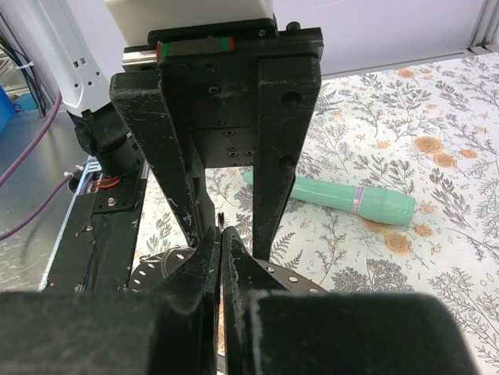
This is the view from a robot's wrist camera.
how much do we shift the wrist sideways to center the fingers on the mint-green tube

196 millimetres right.

